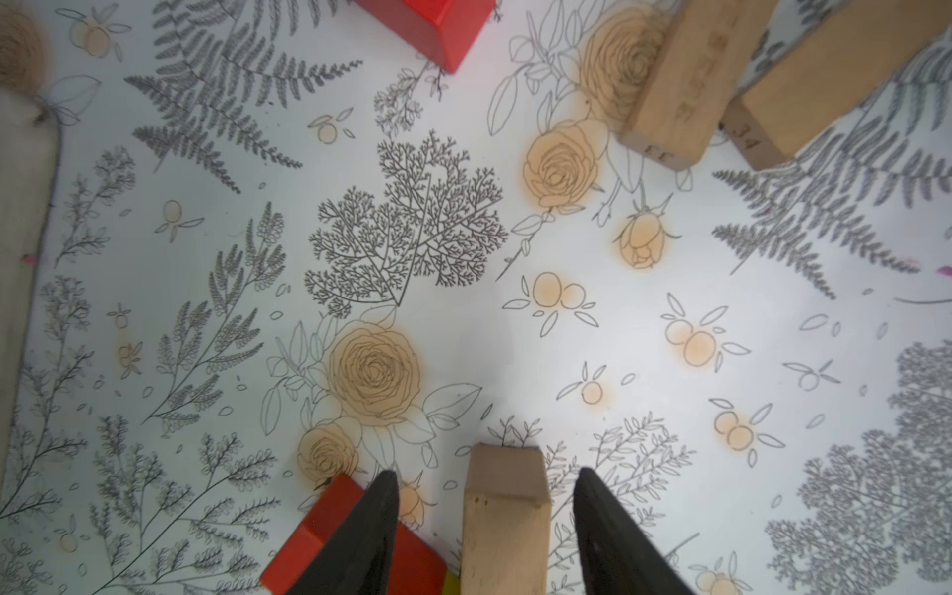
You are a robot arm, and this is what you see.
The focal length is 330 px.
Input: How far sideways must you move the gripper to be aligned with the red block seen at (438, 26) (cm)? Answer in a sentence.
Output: The TCP must translate sideways to align with the red block seen at (438, 26), by 1.3 cm left.
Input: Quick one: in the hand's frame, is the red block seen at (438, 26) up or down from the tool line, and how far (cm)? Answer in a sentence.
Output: In the gripper's frame, the vertical correction needed to align with the red block seen at (438, 26) is 11.0 cm up.
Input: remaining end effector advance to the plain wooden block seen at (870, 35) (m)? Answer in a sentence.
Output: Measured along the approach axis, the fingertips are short of the plain wooden block seen at (870, 35) by 0.060 m.
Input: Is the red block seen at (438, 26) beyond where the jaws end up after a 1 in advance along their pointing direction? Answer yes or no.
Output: Yes
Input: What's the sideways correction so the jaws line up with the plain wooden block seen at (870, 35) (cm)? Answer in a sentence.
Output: To line the gripper up with the plain wooden block seen at (870, 35), it needs to move 11.7 cm right.
